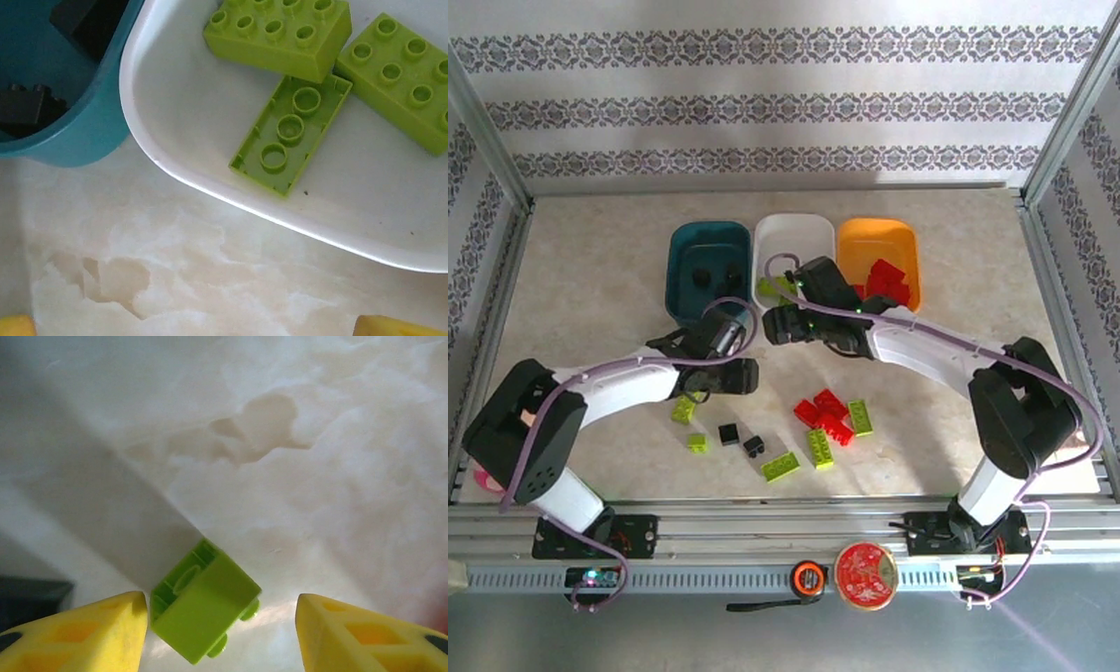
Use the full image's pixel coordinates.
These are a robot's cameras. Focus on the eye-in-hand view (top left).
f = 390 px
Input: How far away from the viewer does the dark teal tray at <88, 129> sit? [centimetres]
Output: About 16.7 cm.
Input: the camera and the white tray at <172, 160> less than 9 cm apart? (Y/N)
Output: N.
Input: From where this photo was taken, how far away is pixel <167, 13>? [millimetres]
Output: Close to 169 mm.
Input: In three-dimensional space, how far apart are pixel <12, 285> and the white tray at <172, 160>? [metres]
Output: Approximately 0.138 m.
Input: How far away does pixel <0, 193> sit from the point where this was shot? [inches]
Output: It's roughly 8.8 in from the lens.
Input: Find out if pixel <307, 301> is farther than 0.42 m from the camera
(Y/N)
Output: N.
